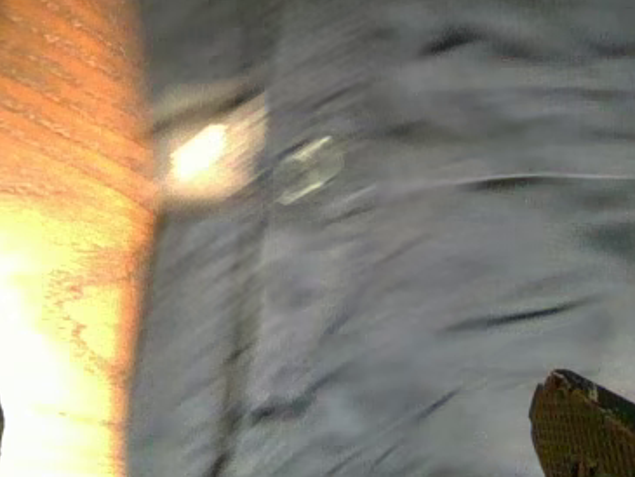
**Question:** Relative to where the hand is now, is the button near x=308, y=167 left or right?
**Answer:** right

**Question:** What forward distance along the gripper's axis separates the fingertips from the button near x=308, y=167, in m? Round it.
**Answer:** 0.13 m

